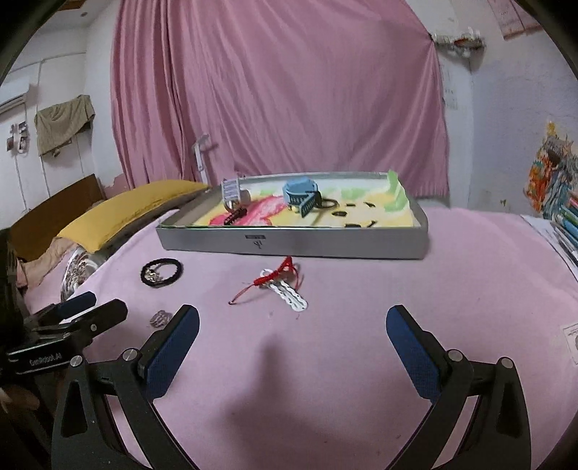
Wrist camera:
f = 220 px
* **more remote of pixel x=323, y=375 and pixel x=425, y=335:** Pixel x=323, y=375
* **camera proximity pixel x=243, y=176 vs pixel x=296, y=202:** Pixel x=296, y=202
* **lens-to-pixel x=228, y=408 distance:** 10.8 centimeters
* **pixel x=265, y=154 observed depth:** 125.4 centimeters
